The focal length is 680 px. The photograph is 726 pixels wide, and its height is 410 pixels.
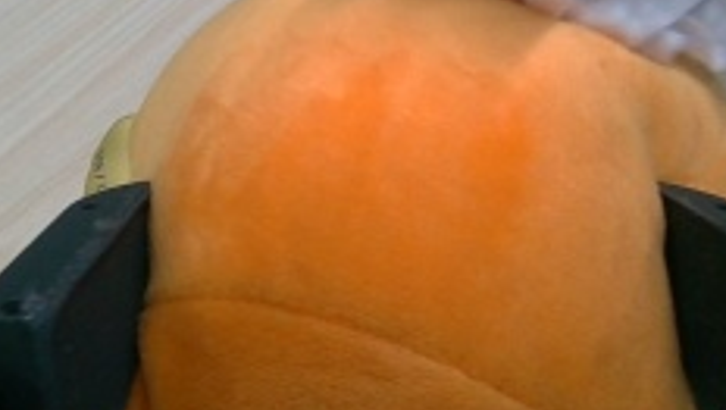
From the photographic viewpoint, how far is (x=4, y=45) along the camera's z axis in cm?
26.1

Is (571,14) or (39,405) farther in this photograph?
(571,14)

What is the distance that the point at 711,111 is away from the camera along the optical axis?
0.096 metres

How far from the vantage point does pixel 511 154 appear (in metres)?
0.077

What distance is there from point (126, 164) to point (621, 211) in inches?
2.65

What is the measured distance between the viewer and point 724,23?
3.90 inches

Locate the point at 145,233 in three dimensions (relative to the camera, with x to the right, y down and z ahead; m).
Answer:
(-0.028, 0.004, 0.086)

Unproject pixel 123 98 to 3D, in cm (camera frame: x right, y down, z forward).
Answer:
(-8.6, -3.8, 24.0)

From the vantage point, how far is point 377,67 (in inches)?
3.17

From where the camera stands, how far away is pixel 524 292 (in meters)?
0.076

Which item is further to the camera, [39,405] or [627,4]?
[627,4]

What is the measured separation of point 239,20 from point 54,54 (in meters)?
0.196

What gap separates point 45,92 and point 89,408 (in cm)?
20.4

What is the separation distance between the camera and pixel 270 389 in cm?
7.7

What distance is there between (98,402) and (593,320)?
55 millimetres

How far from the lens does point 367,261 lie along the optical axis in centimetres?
7.5

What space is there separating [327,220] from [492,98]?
24 mm

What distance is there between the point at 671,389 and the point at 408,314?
0.035 m

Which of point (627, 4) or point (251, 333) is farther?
point (627, 4)

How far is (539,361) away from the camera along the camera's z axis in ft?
0.246

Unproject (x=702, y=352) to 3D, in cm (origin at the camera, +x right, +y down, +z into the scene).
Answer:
(4.1, 1.8, 8.4)
